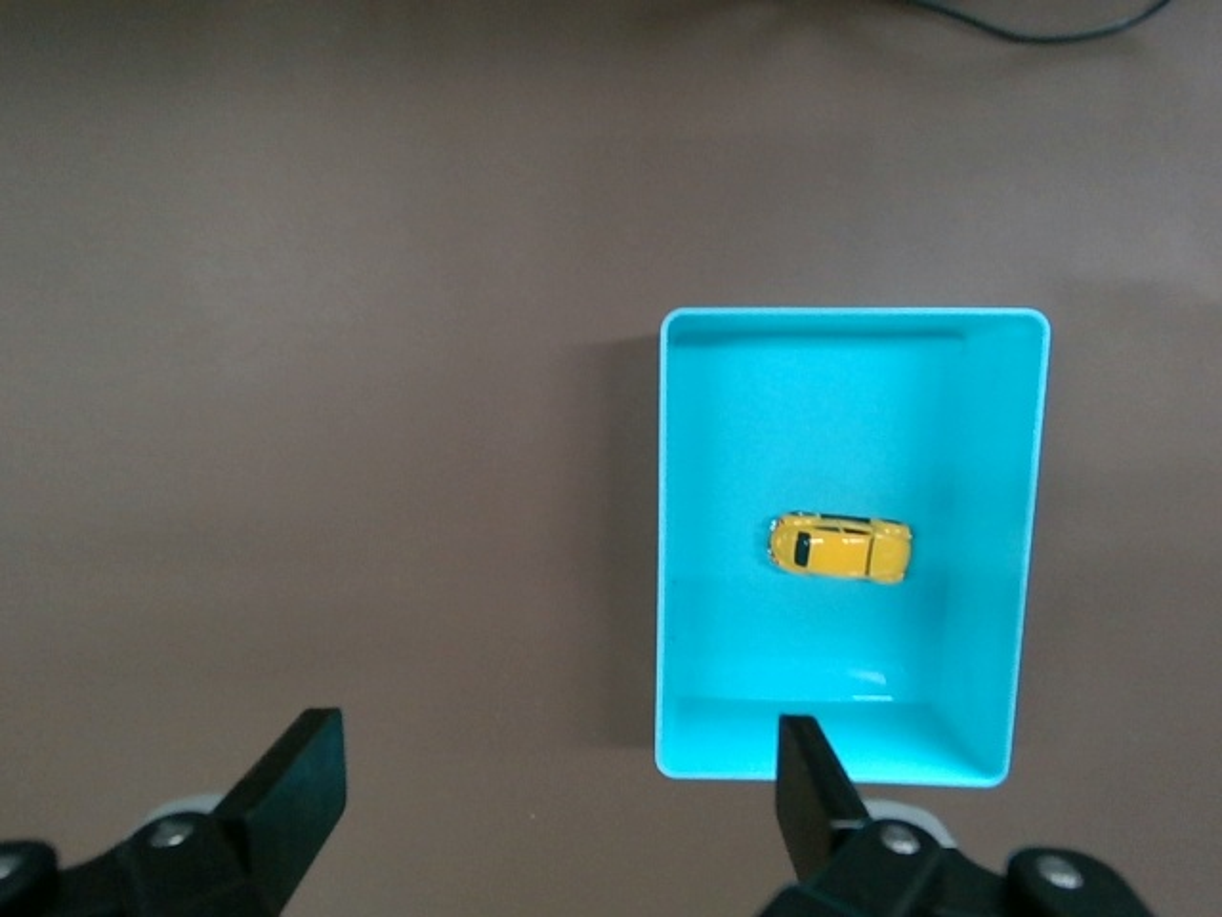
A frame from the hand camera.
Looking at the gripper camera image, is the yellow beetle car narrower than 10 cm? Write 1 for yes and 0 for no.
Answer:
1
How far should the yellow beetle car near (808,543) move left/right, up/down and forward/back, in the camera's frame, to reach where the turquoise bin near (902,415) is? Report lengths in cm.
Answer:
Right by 7.7 cm / up by 9.6 cm / forward by 1.7 cm.
